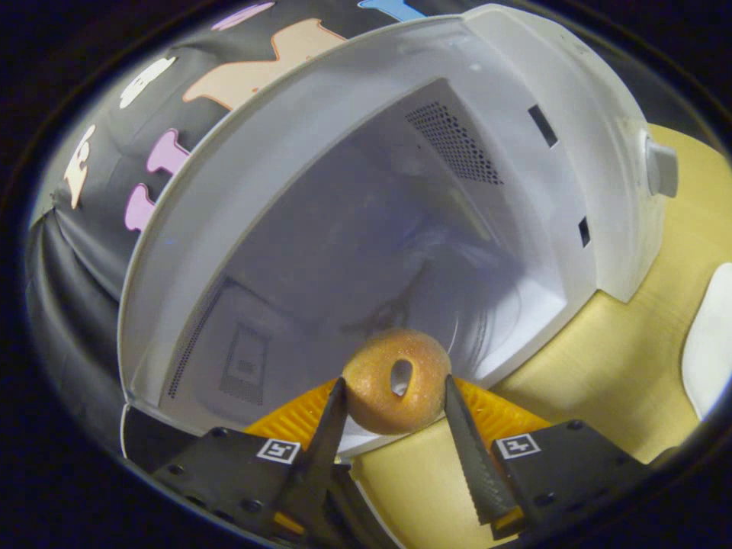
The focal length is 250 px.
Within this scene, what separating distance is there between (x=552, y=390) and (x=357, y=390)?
0.154 metres

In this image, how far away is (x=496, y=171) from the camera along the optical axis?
3.81 inches

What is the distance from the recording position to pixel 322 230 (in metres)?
0.286

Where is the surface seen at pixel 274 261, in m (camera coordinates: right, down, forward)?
(-0.110, -0.017, 0.279)

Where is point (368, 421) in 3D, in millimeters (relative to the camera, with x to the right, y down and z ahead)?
(-1, 93, 114)

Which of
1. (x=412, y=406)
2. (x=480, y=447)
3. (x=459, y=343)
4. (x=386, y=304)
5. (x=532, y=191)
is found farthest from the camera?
(x=386, y=304)

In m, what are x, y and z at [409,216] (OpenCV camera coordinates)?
(0.055, -0.086, 0.306)

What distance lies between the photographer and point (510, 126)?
68 millimetres

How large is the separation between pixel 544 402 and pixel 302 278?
0.299m

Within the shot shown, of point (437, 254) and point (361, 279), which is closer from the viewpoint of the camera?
point (437, 254)

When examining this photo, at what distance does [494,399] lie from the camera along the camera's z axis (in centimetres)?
9.4

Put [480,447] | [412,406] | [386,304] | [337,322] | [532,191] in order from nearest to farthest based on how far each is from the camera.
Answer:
[480,447]
[532,191]
[412,406]
[386,304]
[337,322]

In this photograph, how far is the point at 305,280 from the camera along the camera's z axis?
301 mm

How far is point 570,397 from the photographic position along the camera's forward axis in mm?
112

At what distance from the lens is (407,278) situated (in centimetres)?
26.7

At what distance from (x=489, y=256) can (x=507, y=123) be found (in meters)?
0.167

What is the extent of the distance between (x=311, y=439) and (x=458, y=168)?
0.564ft

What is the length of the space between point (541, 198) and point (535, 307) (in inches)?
4.06

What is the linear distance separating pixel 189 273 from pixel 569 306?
0.740 ft

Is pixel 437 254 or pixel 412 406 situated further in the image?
pixel 437 254

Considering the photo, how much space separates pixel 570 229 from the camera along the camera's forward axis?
0.099m

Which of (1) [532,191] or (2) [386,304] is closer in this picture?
(1) [532,191]

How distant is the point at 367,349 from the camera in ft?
0.448
